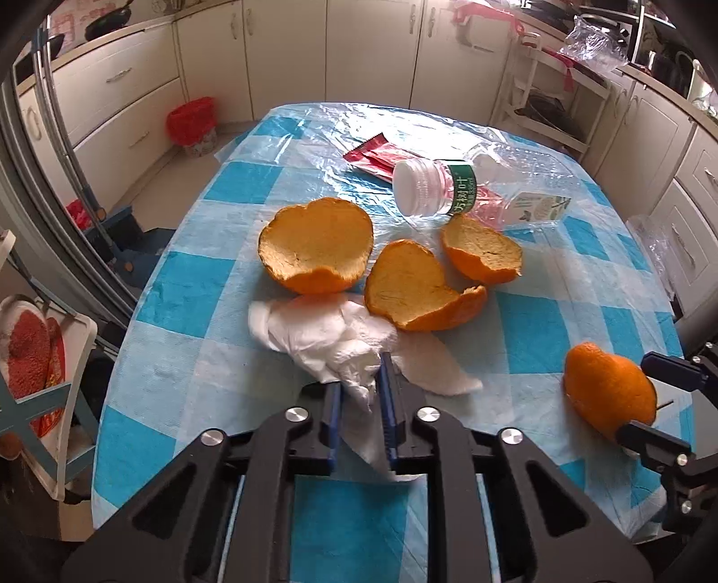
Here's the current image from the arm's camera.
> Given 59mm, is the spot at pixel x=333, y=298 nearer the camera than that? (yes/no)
No.
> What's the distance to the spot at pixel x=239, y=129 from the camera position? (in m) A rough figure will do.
1.13m.
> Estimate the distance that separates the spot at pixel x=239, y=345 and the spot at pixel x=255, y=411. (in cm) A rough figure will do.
4cm.
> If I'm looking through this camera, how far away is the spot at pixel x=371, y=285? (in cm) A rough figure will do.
14cm.
